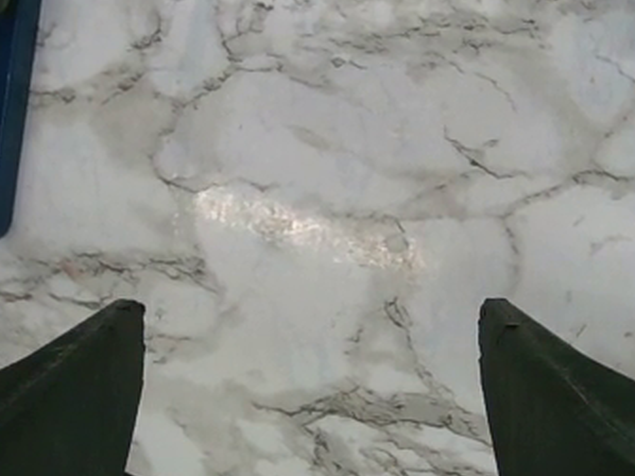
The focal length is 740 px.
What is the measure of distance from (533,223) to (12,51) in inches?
8.99

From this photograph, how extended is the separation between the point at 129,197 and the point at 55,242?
0.156 ft

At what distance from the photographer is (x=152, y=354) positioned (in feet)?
1.130

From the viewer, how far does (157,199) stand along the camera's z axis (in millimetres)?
325

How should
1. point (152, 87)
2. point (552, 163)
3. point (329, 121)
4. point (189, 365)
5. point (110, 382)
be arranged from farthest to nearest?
point (189, 365)
point (152, 87)
point (329, 121)
point (552, 163)
point (110, 382)

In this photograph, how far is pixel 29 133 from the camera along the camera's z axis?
34.0 cm

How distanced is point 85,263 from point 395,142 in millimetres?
157

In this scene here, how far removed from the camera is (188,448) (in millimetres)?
349

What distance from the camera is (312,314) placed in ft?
1.027

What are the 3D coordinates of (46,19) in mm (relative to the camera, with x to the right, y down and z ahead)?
(-118, -95, 324)

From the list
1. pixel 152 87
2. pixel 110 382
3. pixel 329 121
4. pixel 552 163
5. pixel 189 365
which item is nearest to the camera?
pixel 110 382

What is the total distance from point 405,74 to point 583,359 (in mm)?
189

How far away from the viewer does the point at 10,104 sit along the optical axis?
12.86 inches

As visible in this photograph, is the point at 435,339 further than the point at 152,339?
No

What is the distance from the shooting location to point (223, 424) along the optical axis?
1.114 feet

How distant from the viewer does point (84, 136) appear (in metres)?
0.331

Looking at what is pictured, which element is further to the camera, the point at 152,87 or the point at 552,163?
the point at 152,87

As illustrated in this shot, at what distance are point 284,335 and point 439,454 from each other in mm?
81

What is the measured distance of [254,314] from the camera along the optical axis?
32.2cm

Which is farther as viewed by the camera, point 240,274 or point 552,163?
point 240,274

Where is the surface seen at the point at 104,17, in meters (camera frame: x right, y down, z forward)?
(-0.090, -0.093, 0.314)

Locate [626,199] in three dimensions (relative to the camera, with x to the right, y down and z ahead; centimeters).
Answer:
(11.1, -1.4, 26.2)
